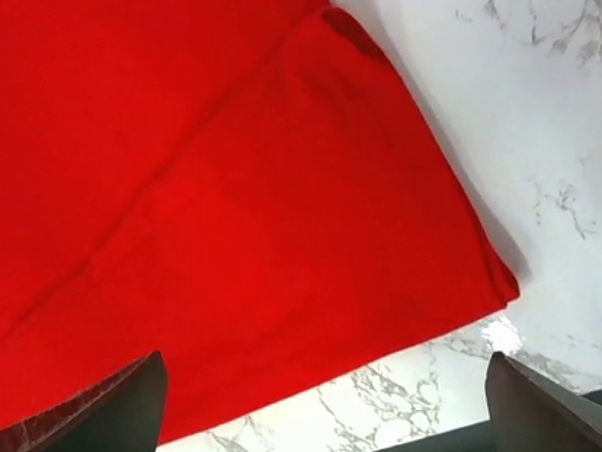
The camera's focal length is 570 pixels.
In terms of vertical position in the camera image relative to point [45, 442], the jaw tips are further up.
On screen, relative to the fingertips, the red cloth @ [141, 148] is higher.
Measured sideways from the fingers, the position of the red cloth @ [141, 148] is 0.079 meters to the left.
